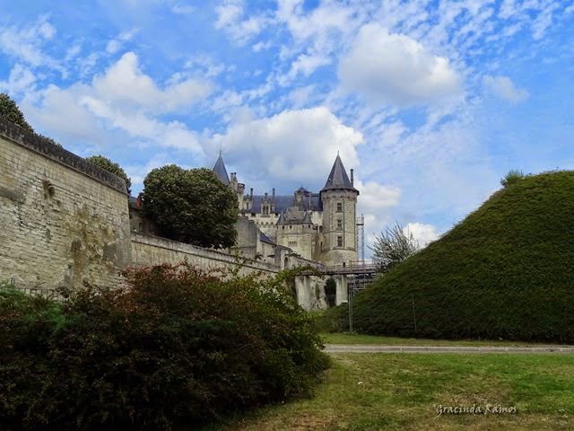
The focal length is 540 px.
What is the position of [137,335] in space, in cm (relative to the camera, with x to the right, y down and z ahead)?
(-201, 161, 725)

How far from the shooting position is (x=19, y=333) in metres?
7.23

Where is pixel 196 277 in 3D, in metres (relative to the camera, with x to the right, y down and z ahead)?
(-1.51, 1.05, 9.07)

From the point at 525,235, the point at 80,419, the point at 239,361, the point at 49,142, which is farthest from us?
the point at 525,235

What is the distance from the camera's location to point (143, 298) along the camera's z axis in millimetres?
8195

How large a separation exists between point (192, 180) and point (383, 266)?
17.4 meters

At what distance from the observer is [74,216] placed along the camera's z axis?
703 inches

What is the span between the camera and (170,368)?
22.9ft

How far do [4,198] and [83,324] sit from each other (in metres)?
9.31

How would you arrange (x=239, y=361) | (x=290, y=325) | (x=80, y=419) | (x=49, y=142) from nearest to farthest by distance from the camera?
(x=80, y=419) → (x=239, y=361) → (x=290, y=325) → (x=49, y=142)

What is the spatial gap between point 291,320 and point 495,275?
12602mm

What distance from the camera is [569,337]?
17.3m

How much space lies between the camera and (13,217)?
49.4ft

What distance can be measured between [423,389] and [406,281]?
13.5 metres

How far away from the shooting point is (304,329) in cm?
1002

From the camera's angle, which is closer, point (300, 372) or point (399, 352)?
point (300, 372)

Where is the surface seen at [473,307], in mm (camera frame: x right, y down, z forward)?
(6642, 3265, 19172)

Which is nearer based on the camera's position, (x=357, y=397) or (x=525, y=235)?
(x=357, y=397)

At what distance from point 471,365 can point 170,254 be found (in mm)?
21822

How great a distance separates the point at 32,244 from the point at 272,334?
9.67 meters

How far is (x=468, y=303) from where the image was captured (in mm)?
19406

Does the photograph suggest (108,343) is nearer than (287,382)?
Yes

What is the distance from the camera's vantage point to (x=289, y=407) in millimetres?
8188
